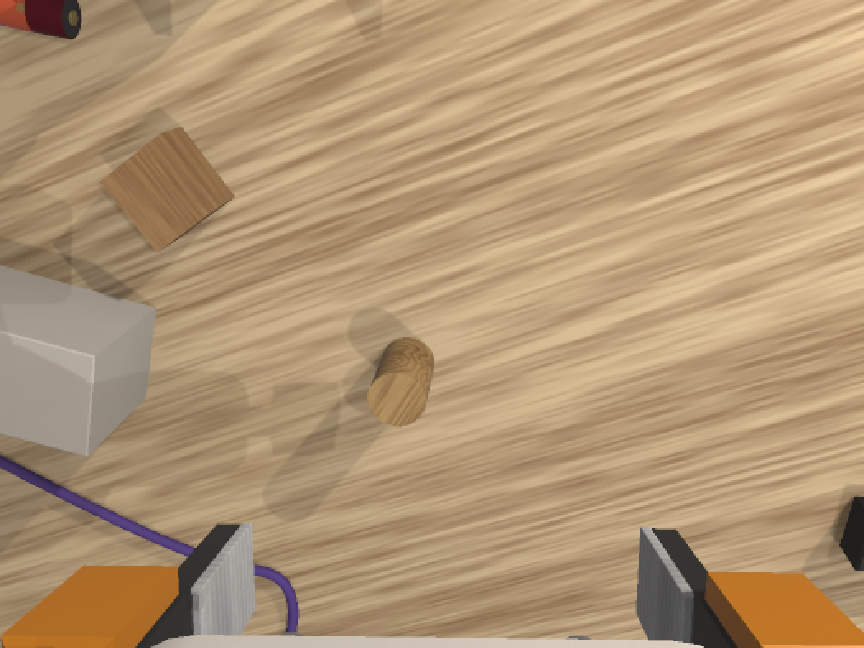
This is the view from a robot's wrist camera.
The box at 35,357 sideways from the fingers: how far, in centimetres? Leave out the unit. Positive means right. -18.8
For alignment with the battery at 18,13, would you move the gripper left or right? left
How far left or right should I steer the arm to line up with the cylinder at 402,382, in centimetres? Leave out the unit. Positive means right. -2.5
Please give the three-axis offset from the jaws to the block at 167,188. Give it in centimetres. Leave out the unit. Count right and up and forward as positive. -13.3, 8.8, 22.5
Where do I need to move, side to side and up and down, to be pointing at the surface at 313,32, in centimetres? Leave out the unit. Count right and up as positive. -6.4, 15.6
Would moving the gripper 30 cm in its pointing direction leave it still before the box at 35,357? Return a boolean. false
From fingertips to the surface at 507,476, what's the distance, in centimetres? Leave out the unit. 28.9
